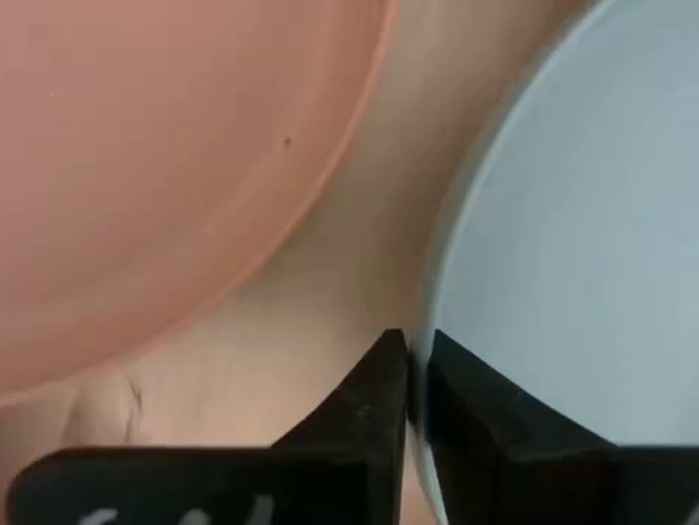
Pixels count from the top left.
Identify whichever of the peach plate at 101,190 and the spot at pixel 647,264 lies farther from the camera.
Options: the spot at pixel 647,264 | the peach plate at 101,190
the spot at pixel 647,264

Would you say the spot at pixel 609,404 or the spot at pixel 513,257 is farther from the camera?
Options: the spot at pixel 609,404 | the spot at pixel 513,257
the spot at pixel 609,404

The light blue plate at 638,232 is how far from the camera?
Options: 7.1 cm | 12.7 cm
12.7 cm

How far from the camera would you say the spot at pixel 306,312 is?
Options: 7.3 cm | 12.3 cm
12.3 cm

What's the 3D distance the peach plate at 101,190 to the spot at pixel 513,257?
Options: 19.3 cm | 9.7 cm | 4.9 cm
9.7 cm

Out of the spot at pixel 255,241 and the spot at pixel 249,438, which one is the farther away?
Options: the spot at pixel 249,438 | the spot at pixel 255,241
the spot at pixel 249,438

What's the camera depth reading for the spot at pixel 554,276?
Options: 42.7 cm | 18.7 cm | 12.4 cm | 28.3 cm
12.4 cm

